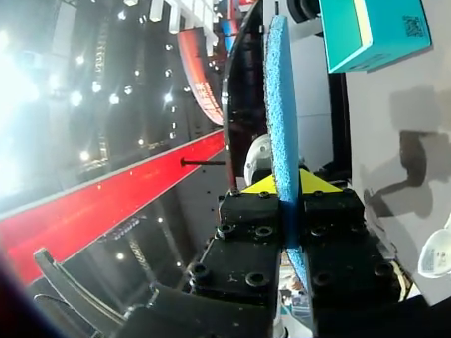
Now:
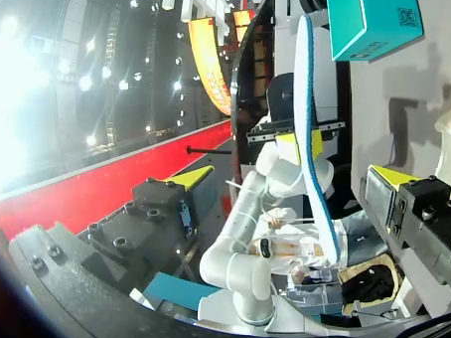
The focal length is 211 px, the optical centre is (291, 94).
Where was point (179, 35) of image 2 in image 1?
[167, 46]
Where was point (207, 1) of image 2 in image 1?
[194, 11]
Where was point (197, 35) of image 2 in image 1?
[185, 46]
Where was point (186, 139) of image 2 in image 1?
[179, 151]
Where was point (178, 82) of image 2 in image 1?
[168, 94]
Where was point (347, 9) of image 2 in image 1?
[343, 17]
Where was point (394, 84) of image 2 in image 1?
[400, 99]
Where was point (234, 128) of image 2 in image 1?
[227, 138]
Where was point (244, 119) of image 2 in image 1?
[238, 129]
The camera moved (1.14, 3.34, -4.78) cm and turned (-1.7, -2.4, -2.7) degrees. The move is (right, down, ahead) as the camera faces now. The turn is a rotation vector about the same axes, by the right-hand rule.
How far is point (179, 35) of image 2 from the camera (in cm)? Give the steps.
In image 1: (167, 46)
Lens distortion: too large to triangulate
Depth ≈ 591.6 cm
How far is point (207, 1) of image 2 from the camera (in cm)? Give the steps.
In image 1: (194, 11)
Lens distortion: too large to triangulate
Depth ≈ 662.0 cm
